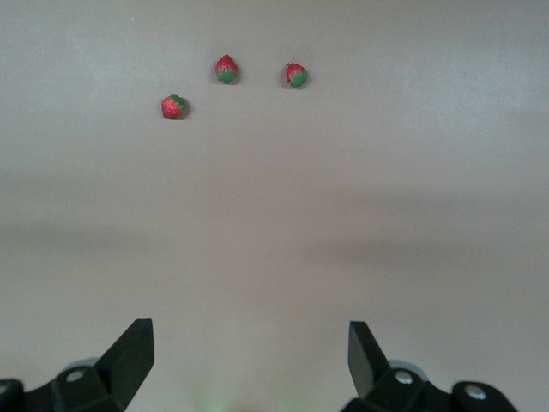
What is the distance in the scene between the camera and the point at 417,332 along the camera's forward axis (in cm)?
61.2

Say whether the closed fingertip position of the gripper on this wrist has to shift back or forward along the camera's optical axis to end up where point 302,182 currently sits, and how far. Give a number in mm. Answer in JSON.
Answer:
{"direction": "forward", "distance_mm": 375}

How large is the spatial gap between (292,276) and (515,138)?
426mm

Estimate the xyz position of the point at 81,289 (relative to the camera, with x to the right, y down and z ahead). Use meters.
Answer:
(-0.345, 0.145, 0.580)

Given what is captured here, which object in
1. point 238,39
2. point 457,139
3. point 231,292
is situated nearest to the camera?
point 238,39

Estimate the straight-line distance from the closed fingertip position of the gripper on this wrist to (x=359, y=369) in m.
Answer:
0.055

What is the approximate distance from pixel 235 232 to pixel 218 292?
117mm

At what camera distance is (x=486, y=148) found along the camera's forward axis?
1.731 feet

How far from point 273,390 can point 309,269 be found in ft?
0.863

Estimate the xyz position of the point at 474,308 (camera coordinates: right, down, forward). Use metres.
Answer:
(0.361, 0.185, 0.600)

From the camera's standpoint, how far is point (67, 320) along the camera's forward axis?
59.6 cm

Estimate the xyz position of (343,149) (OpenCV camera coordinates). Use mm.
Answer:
(106, -91, 526)

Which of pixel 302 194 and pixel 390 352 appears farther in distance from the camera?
pixel 390 352

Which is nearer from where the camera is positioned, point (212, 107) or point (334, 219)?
point (212, 107)

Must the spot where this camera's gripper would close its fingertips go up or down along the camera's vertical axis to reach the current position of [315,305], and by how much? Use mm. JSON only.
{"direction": "down", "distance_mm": 117}

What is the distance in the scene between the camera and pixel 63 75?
0.490 m

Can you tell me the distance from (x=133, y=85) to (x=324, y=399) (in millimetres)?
660

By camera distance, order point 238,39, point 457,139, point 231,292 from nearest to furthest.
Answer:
point 238,39
point 457,139
point 231,292

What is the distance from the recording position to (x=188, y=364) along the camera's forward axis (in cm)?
62.3

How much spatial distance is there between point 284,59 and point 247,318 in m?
0.439

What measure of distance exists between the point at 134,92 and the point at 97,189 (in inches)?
6.58

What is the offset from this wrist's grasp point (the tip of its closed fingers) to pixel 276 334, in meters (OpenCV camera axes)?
(0.011, 0.173, 0.444)

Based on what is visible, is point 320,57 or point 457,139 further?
point 457,139

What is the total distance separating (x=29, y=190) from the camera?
53.4 cm

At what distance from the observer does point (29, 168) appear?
0.524m

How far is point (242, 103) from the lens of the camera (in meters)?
0.507

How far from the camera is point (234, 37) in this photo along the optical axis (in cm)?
48.2
